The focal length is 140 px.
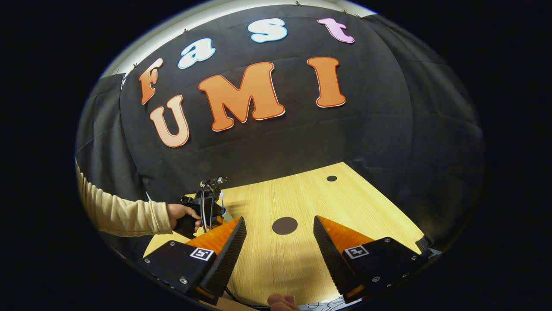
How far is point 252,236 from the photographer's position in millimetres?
368

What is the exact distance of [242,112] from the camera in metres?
0.593

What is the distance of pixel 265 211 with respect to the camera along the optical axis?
47.9 centimetres

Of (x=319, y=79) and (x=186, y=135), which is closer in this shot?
(x=319, y=79)

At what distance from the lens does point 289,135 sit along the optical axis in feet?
2.119

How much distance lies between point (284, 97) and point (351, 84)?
35.9cm

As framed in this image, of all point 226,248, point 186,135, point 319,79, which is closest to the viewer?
point 226,248

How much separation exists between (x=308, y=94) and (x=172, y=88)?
738 mm

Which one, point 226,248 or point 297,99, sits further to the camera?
point 297,99

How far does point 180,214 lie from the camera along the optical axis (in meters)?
0.243

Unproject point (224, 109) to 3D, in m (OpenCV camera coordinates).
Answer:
(-0.244, -0.262, 0.587)

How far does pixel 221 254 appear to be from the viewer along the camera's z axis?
74mm

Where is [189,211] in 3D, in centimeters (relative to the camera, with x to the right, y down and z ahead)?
(-21.6, 14.6, 27.2)

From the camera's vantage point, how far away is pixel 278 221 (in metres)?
0.414

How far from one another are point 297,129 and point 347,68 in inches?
18.39

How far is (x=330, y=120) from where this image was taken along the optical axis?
2.010ft

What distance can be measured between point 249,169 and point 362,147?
0.642 metres

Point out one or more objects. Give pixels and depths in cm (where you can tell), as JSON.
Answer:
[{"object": "coaster", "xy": [284, 225], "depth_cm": 39.1}, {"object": "black cloth wall", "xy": [280, 143], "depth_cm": 66.2}, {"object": "cream sleeve", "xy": [124, 214]}]
